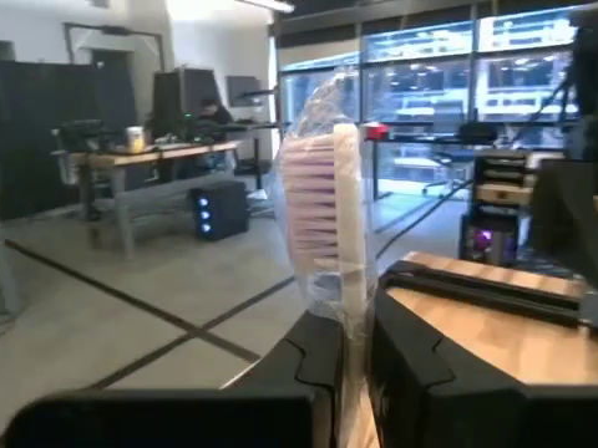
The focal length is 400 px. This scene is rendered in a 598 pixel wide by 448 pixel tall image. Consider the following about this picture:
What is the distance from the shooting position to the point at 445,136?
384.9 cm

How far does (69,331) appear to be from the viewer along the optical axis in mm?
2381

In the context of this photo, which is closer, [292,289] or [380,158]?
[292,289]

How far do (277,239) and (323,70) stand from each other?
269.1cm

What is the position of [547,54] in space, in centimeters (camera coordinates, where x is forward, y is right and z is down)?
(373.4, 237.9, -162.8)

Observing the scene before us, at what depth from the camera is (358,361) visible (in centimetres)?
8.6

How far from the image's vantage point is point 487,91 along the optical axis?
4.141 m

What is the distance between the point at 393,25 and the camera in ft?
14.985

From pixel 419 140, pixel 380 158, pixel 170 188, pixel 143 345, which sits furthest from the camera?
pixel 380 158

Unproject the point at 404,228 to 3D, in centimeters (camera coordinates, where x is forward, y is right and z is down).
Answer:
(364.8, 96.3, 4.0)

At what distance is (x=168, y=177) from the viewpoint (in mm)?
3682

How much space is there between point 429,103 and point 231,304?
331.3cm

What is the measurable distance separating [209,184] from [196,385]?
88.63 inches

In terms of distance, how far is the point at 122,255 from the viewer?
3.535 metres

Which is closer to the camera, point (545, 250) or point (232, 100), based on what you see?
point (545, 250)

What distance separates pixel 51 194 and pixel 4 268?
197.8 cm

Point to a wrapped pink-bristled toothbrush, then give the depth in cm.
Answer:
[334, 213], 8.8 cm

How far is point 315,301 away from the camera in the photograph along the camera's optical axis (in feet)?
0.289
